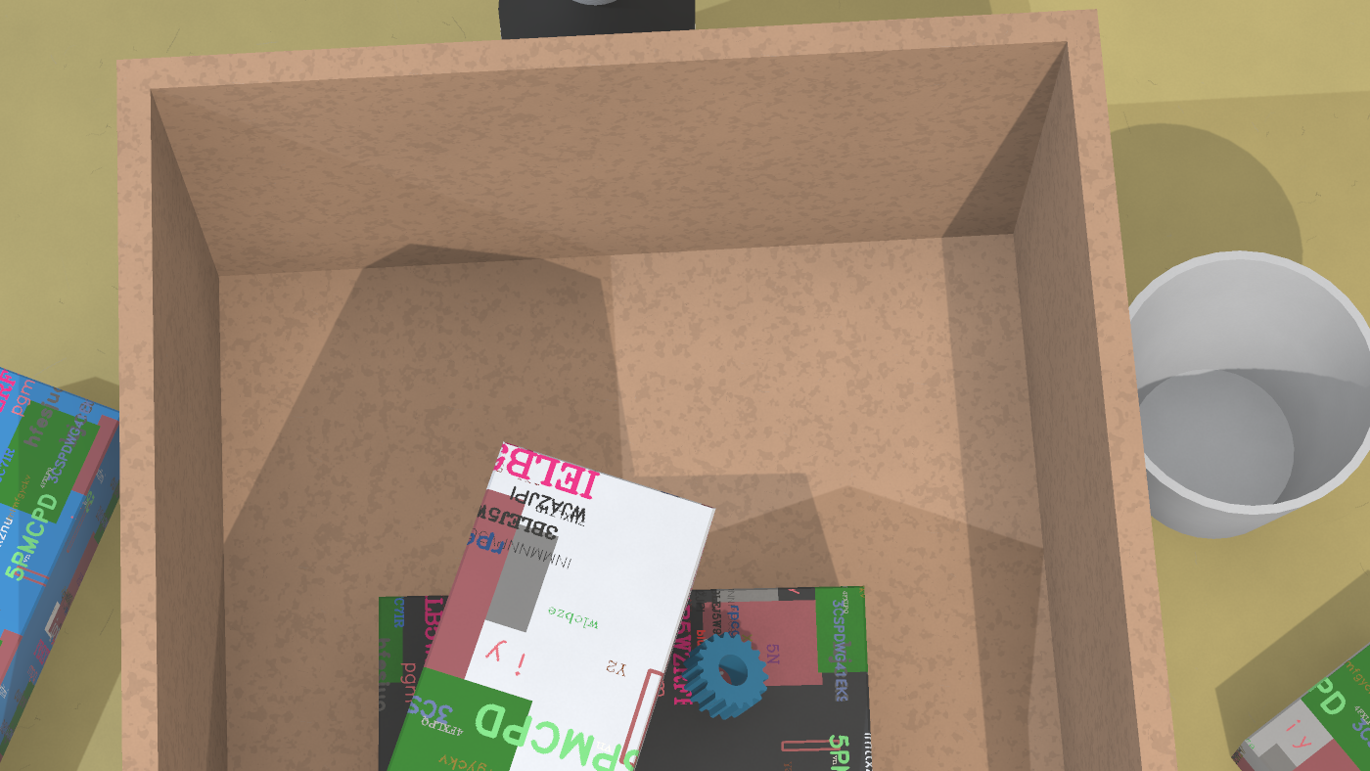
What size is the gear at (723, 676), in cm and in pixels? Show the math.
Actual span: about 2.8 cm
Opposite edges: (690, 700), (759, 651)
Apparent span = sqrt((759 - 690)^2 + (700 - 651)^2) = 85 px
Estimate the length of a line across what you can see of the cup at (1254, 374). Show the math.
Actual span: about 9.2 cm
Opposite edges: (1241, 250), (1270, 521)
Apparent span = sqrt((1270 - 1241)^2 + (521 - 250)^2) = 273 px
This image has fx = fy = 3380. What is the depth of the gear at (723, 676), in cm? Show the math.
Distance = focal length * actual span / apparent span = 3380 * 2.8 / 85 = 111.3 cm
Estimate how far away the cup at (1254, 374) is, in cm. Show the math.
Distance = focal length * actual span / apparent span = 3380 * 9.2 / 273 = 113.9 cm
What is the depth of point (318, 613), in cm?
114.7
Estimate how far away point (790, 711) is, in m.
1.072
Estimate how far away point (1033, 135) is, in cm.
110.5
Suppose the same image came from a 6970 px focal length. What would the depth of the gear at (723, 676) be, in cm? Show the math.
Distance = focal length * actual span / apparent span = 6970 * 2.8 / 85 = 229.6 cm
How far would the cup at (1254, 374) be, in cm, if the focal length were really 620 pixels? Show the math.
Distance = focal length * actual span / apparent span = 620 * 9.2 / 273 = 20.9 cm
